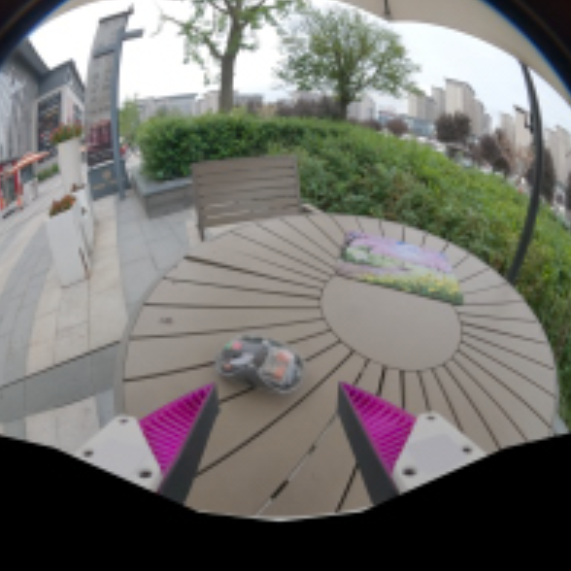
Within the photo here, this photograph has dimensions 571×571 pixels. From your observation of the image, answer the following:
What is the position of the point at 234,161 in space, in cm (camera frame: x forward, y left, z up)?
(103.2, 22.5, 55.6)

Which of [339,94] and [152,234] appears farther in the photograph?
[339,94]

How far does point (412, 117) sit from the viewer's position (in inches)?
178.14

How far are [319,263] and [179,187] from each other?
2.995 m

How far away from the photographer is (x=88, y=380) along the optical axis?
100.5 centimetres

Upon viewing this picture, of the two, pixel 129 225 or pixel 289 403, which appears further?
pixel 129 225

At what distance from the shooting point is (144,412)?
0.222 metres

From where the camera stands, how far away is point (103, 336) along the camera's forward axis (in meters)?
1.277

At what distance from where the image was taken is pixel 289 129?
3.397 metres

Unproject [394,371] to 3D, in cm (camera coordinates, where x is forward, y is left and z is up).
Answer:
(28.8, -13.8, -10.7)

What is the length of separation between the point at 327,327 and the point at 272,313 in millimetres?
84

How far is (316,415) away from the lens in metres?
0.242

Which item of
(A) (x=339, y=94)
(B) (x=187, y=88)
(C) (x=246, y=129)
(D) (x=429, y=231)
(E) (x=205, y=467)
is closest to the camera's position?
(E) (x=205, y=467)

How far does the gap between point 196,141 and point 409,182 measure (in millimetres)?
2636

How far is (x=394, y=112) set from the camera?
4.627 meters

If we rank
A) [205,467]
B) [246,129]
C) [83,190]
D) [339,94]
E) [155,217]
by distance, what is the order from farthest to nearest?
[339,94] > [246,129] > [155,217] > [83,190] > [205,467]

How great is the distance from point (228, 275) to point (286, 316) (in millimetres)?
146

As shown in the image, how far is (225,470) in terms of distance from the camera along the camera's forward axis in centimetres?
18.5

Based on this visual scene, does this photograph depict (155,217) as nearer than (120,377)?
No

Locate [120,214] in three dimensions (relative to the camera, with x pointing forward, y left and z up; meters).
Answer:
(3.066, 2.408, 1.065)

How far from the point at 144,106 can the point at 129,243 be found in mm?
3473

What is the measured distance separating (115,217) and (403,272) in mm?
3792

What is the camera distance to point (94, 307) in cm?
148.3
